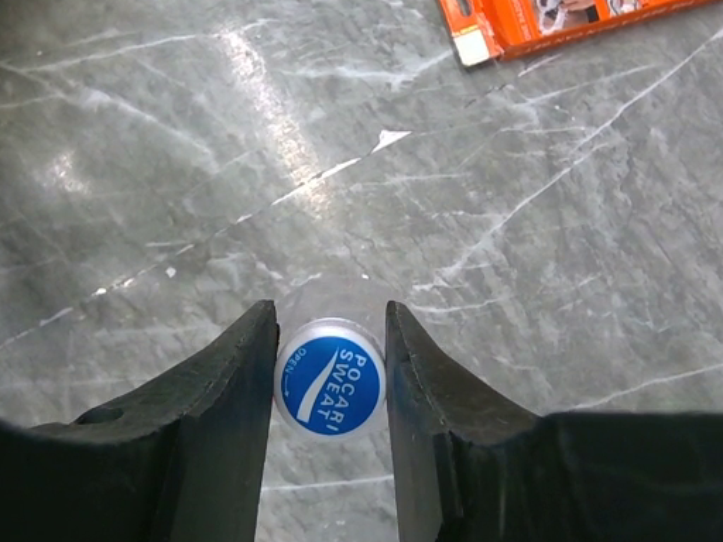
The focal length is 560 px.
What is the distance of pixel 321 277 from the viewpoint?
1.147 ft

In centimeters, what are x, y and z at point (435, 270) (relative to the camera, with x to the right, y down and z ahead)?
(4.7, -0.1, 35.4)

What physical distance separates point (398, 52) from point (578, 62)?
0.391 feet

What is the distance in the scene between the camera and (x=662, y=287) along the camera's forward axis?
362 millimetres

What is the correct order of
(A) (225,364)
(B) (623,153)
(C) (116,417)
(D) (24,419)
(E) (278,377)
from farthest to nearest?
(B) (623,153) > (D) (24,419) > (E) (278,377) > (A) (225,364) > (C) (116,417)

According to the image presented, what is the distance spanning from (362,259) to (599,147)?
172 mm

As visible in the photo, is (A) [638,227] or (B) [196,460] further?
(A) [638,227]

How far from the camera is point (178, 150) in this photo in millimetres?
346

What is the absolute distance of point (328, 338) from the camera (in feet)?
0.436

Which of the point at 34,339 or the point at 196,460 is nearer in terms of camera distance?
the point at 196,460

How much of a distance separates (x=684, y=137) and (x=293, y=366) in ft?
1.129

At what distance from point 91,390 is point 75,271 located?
0.074 m

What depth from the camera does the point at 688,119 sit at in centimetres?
36.5

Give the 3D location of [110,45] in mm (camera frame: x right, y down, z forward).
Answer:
(-161, -145, 345)

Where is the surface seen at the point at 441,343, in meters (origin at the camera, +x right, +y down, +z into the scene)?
(0.050, 0.045, 0.353)

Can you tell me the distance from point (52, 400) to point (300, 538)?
174 millimetres

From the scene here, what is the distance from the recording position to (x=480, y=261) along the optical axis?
1.167 ft

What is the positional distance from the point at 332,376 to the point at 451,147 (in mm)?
254

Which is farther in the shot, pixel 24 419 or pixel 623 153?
pixel 623 153

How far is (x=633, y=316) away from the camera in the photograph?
1.183 ft

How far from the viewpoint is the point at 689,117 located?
365mm

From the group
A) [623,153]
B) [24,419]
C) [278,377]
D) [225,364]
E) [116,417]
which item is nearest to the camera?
[116,417]

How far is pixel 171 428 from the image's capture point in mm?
68
